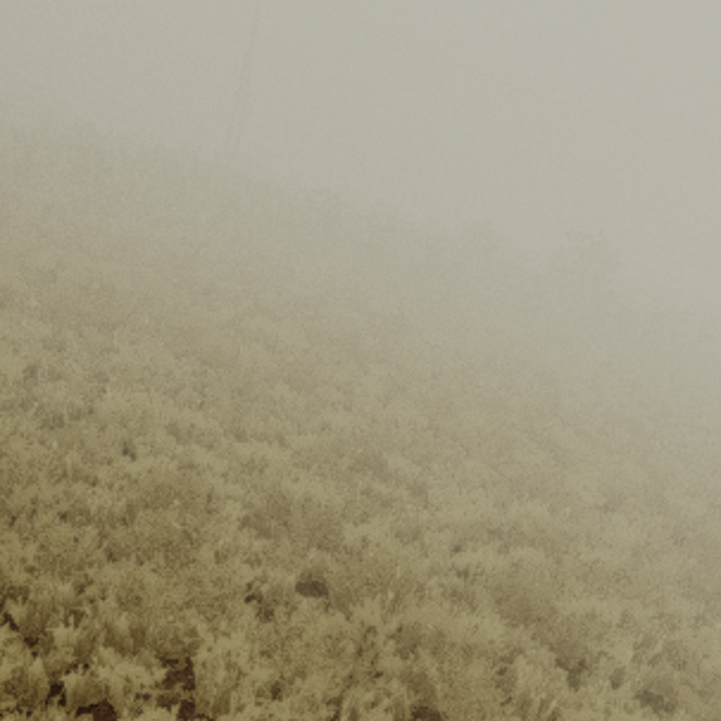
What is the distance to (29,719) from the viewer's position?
4688 mm

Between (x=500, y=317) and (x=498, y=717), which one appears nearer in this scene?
(x=498, y=717)

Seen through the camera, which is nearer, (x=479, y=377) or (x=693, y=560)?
(x=693, y=560)

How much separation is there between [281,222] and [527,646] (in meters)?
23.1

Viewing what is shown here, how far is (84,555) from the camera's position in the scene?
240 inches

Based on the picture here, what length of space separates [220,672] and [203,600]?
108 cm

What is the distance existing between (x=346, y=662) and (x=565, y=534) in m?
4.21

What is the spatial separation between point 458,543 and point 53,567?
175 inches

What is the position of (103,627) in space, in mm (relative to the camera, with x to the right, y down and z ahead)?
(-1771, 1880, 5503)

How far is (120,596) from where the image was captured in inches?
225

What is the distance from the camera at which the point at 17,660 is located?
4.91 meters

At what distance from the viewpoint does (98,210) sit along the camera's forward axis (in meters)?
21.2

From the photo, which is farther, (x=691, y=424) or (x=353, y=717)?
(x=691, y=424)

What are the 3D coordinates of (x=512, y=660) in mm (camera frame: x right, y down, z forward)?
(1402, 2722, 6723)

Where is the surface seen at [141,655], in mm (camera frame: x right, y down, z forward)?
(-1456, 2011, 5291)

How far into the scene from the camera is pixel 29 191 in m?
20.2

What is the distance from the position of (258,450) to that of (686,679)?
4875 millimetres

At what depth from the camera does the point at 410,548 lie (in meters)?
7.19

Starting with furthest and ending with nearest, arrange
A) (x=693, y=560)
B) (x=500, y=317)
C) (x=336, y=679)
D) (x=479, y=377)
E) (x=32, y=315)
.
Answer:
1. (x=500, y=317)
2. (x=479, y=377)
3. (x=32, y=315)
4. (x=693, y=560)
5. (x=336, y=679)

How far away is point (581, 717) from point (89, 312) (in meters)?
9.37

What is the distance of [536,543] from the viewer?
8569 mm

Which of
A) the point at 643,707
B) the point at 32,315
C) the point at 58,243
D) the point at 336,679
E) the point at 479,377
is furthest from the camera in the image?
the point at 58,243

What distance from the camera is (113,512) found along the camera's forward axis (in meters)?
7.12
